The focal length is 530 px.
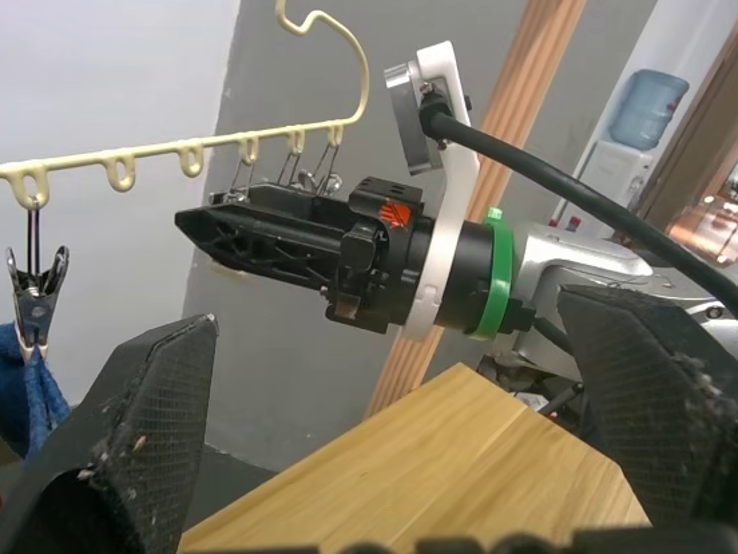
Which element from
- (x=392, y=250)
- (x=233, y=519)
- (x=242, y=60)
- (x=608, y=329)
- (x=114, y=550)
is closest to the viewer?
(x=114, y=550)

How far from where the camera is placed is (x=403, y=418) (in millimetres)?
519

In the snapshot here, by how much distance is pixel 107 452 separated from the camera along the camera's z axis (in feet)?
0.20

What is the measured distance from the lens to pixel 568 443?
54.6cm

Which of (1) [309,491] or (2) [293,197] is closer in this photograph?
(2) [293,197]

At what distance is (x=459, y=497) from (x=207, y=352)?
397 mm

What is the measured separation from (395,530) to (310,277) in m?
0.27

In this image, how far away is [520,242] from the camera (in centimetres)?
22.8

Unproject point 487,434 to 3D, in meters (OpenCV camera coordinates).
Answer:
(0.118, 0.157, 0.528)

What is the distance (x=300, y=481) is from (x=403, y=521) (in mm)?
87

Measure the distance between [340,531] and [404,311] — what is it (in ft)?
0.78

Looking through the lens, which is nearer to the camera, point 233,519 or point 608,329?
point 608,329

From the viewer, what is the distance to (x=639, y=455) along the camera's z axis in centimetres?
8.1

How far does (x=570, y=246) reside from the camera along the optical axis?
23.0 centimetres

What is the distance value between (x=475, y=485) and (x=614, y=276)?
0.992ft

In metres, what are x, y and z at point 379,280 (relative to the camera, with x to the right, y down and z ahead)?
(0.004, 0.001, 0.215)

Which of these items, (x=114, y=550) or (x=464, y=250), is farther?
(x=464, y=250)

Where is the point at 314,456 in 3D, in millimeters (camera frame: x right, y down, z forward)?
(-47, 154, 447)

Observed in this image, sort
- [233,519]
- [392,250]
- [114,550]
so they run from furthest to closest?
[233,519]
[392,250]
[114,550]

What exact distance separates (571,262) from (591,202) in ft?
0.15

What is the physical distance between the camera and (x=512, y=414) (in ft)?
1.85

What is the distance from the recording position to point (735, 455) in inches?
2.52

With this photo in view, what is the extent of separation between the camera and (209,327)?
108mm
